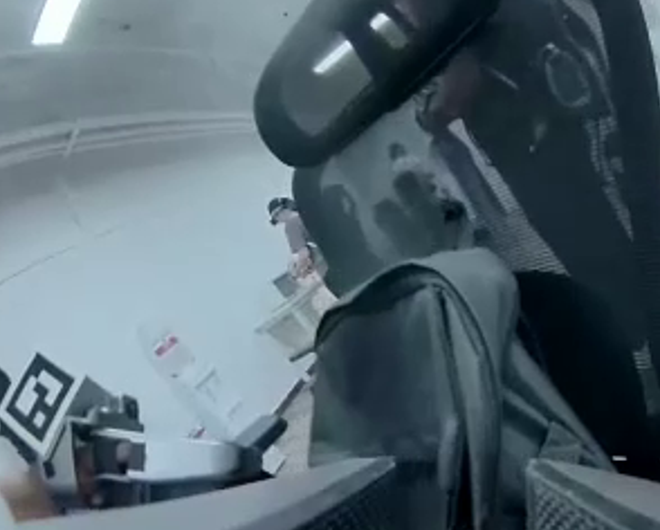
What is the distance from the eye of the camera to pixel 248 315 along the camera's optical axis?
11.426 ft

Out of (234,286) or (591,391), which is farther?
(234,286)

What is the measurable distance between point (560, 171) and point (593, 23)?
0.13 m

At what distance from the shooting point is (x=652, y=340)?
194 mm

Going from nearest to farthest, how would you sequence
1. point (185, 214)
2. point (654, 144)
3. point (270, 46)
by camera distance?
point (654, 144)
point (185, 214)
point (270, 46)

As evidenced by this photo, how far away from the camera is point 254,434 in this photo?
1.511 ft

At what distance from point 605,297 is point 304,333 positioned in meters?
3.46

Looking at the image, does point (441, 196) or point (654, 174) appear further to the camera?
point (441, 196)

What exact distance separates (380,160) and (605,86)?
268 mm

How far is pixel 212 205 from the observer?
12.516 ft

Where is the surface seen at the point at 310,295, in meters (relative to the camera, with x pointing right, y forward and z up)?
(-0.205, 3.716, -0.315)

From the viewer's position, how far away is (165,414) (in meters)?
2.52

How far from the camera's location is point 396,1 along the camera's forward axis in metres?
0.30

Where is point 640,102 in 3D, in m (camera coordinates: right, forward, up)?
(0.212, 0.169, 0.133)

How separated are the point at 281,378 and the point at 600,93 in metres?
3.47

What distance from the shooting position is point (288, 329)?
11.836 feet

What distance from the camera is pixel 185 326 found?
300.6cm

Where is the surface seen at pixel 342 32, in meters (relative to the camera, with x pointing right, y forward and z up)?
(-0.003, 0.376, 0.270)

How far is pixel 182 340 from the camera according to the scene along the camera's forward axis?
2935 millimetres

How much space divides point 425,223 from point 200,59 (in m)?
4.54

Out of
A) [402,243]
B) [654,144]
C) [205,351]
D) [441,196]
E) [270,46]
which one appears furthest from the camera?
[270,46]

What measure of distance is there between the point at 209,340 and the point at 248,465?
10.068 feet

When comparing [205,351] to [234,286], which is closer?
[205,351]
